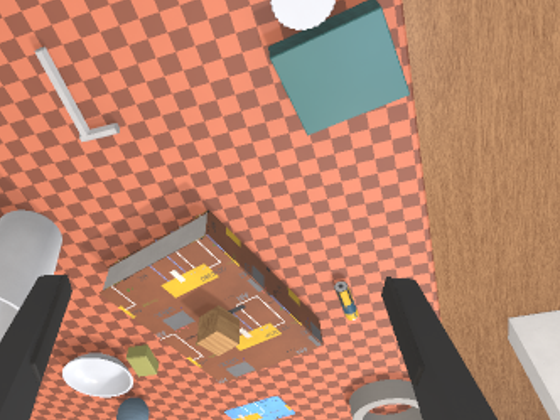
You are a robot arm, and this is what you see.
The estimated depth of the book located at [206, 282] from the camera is 0.45 meters.
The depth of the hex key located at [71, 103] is 0.34 meters.
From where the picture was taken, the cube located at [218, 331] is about 0.45 meters away.
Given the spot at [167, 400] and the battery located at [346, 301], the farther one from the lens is the spot at [167, 400].
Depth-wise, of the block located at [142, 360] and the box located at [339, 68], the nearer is the box.
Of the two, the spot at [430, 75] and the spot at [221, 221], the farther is the spot at [430, 75].
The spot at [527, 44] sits 1.28 meters from the camera.
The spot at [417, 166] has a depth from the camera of 0.42 meters.
